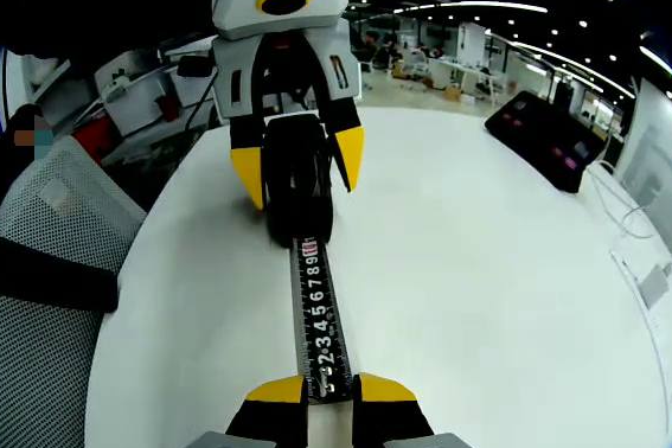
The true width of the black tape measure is 1.0 inches.
